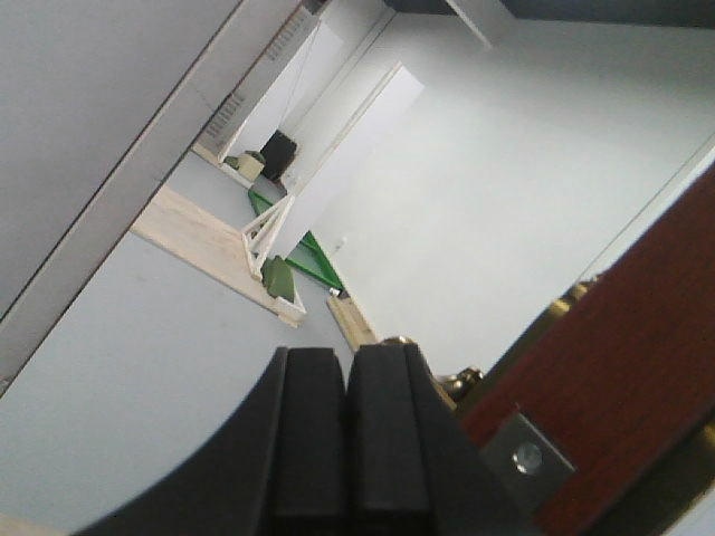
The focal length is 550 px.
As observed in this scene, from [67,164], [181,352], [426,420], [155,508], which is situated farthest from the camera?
[181,352]

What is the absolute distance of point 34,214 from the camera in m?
0.419

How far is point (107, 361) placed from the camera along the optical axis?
7.578 ft

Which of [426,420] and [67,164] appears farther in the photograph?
[67,164]

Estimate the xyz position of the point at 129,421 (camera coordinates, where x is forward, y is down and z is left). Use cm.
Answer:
(208.2, 66.5, 81.0)

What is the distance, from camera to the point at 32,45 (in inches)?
14.22

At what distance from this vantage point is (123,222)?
45.8 cm

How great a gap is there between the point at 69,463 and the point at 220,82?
5.728 ft

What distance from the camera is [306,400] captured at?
0.313ft

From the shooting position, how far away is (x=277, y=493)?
0.076m

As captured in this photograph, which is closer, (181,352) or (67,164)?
(67,164)

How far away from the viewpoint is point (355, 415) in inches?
3.59

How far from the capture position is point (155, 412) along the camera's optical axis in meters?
2.218

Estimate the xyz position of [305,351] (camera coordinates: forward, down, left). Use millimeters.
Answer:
(129, 25, 9)

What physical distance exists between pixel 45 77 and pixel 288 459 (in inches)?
14.85

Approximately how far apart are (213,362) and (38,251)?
249.6 centimetres

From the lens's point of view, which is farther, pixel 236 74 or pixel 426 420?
pixel 236 74

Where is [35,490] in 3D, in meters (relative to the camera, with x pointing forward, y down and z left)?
(1.607, 0.714, 0.897)

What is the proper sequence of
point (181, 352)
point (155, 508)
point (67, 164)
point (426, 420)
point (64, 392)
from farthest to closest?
point (181, 352) → point (64, 392) → point (67, 164) → point (426, 420) → point (155, 508)

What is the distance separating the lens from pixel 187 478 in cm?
7.6

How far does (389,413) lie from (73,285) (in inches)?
17.69

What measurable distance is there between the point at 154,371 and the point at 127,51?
2273 millimetres

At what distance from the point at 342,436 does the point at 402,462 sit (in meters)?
0.011
